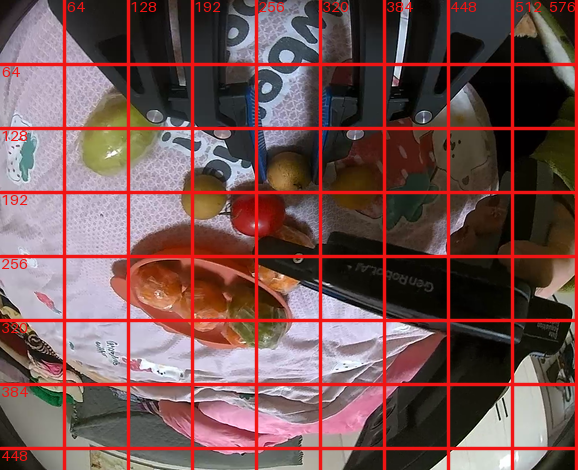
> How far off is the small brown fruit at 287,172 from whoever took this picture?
roughly 109 millimeters
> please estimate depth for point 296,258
roughly 111 millimeters
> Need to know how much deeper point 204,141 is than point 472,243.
roughly 22 millimeters
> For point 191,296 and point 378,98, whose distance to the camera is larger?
point 191,296
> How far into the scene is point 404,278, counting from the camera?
roughly 61 millimeters
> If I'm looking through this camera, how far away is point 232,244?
roughly 154 millimeters
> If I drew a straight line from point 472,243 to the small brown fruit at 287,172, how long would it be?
roughly 103 millimeters
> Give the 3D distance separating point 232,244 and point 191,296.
roughly 54 millimeters
